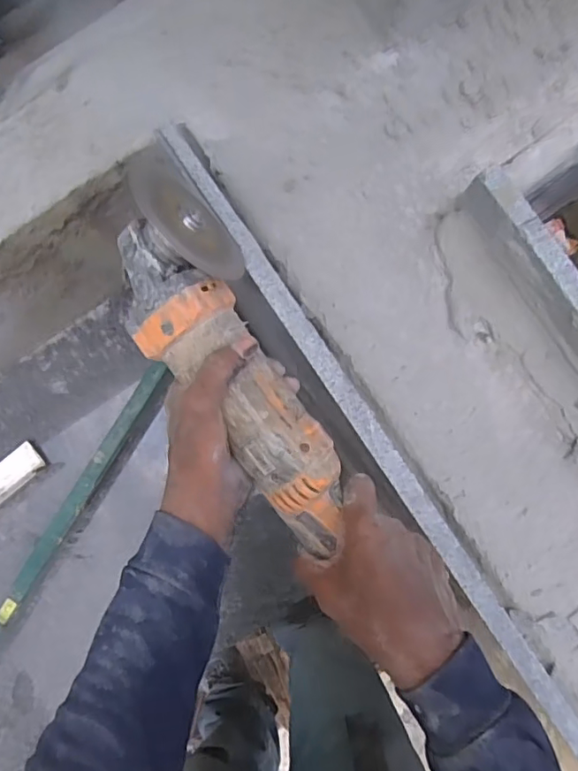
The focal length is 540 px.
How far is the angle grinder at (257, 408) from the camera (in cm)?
39.6
